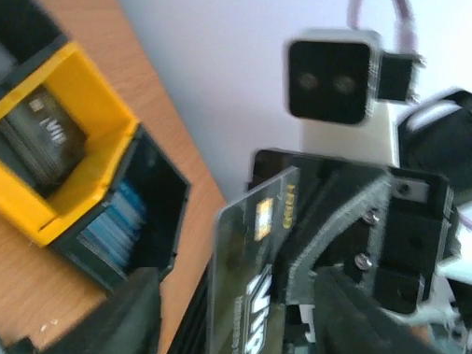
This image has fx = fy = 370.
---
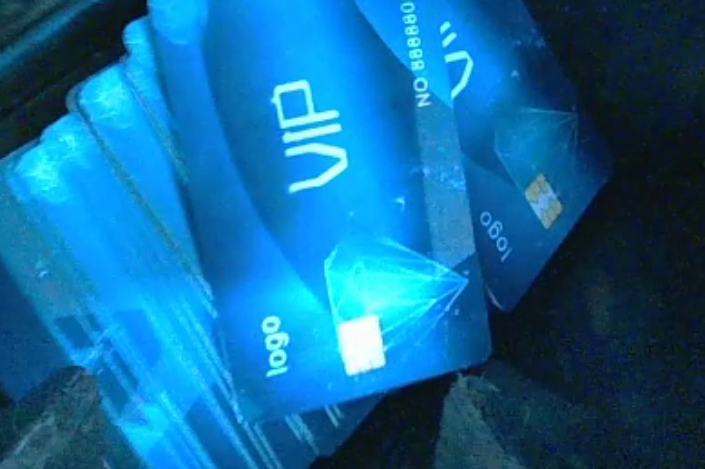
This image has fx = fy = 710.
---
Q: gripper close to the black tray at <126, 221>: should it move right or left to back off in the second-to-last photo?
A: right
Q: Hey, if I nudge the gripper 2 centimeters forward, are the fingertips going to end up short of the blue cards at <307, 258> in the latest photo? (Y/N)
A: Y.
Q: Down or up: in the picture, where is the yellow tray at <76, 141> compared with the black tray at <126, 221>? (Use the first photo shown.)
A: up
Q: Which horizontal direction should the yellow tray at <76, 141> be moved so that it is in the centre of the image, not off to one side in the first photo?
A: right
